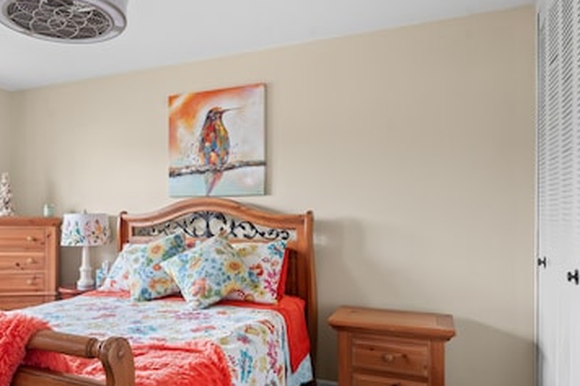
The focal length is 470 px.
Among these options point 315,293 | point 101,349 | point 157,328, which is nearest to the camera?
point 101,349

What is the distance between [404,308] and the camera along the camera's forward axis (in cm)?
313

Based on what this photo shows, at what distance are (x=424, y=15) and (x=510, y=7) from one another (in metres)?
0.47

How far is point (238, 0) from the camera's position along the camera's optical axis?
270cm

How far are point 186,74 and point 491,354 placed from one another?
9.31 feet

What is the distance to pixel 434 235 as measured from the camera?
3121 mm

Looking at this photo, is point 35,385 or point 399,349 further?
point 399,349

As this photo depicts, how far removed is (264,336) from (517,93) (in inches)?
80.3

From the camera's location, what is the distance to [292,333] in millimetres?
2754

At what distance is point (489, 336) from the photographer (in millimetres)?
3013

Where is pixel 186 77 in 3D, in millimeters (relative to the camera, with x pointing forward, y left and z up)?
(3661, 845, 923)

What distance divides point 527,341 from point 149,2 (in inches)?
115

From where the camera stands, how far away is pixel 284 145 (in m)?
3.42

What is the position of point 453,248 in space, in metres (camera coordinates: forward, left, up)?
(3.09, -0.96, -0.34)

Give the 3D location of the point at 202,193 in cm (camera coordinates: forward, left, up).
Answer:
(354, 69, 0)

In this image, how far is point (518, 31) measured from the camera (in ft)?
10.0

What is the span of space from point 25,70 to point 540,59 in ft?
12.0

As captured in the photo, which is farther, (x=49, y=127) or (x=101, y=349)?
(x=49, y=127)

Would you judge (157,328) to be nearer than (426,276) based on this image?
Yes

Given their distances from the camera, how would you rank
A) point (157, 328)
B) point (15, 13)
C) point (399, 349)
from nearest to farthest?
point (15, 13), point (157, 328), point (399, 349)

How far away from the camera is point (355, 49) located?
3.30 m

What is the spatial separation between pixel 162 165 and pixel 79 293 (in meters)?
1.21

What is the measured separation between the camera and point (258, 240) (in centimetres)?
332
